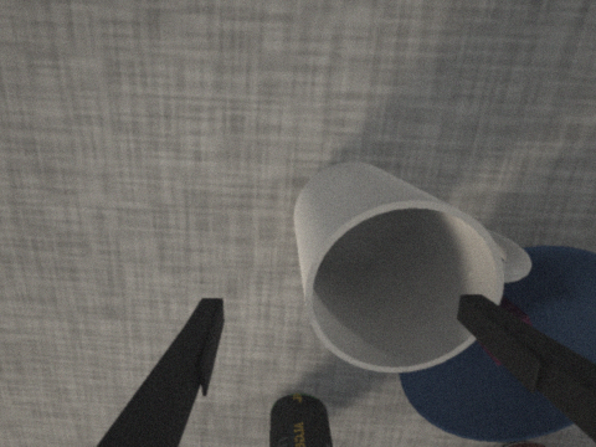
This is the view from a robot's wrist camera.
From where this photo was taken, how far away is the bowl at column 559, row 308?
I'd say 10.6 in.
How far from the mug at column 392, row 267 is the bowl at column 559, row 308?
Best guess: 5.8 in.
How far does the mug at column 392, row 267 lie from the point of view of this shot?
9.0 in, roughly.
